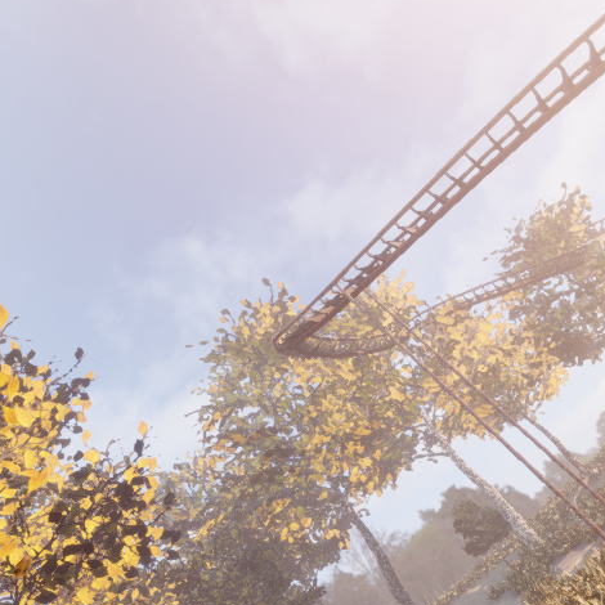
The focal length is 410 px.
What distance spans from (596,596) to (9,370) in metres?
29.1

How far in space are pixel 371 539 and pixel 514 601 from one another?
15805 mm

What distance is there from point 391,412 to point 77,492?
3159 centimetres

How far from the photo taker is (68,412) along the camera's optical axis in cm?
3002

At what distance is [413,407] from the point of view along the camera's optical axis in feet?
132

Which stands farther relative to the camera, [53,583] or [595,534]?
[595,534]

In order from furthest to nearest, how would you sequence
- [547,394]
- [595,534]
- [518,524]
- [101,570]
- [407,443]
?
[407,443]
[547,394]
[518,524]
[595,534]
[101,570]

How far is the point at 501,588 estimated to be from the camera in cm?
3351

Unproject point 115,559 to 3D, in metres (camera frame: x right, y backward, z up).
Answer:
(-9.78, -19.92, -13.46)

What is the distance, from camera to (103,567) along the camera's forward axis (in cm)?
1986

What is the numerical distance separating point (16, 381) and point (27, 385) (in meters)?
21.4

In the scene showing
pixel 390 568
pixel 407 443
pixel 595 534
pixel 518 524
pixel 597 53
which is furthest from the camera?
pixel 407 443

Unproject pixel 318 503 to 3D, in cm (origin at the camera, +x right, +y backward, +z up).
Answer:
(210, -5428, -2767)

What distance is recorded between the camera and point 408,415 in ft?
148

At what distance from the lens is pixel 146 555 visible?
2002 cm

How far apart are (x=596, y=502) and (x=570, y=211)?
1039 inches

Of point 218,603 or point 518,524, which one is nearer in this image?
point 218,603

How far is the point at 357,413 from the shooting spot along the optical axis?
42397mm

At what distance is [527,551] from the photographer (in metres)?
35.9

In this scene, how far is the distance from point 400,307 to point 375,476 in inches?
807

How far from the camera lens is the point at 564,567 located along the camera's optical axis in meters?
26.8

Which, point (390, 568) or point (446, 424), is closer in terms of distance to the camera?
point (390, 568)

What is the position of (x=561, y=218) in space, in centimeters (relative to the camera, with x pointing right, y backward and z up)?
(2505, -4246, 788)
